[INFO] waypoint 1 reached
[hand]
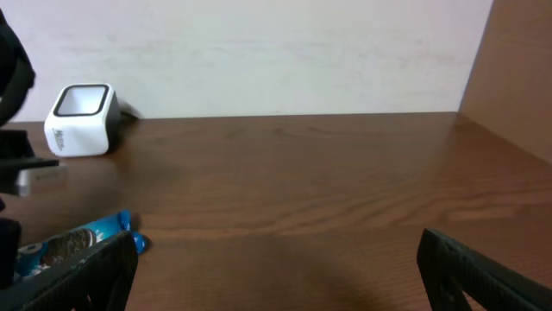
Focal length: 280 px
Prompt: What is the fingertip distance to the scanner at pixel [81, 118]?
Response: 44 centimetres

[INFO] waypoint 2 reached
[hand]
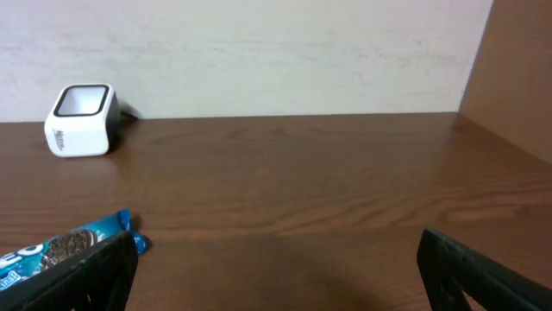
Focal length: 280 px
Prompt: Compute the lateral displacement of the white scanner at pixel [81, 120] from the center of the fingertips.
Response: 29 centimetres left

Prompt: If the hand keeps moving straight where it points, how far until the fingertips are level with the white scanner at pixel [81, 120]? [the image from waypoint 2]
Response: 33 centimetres

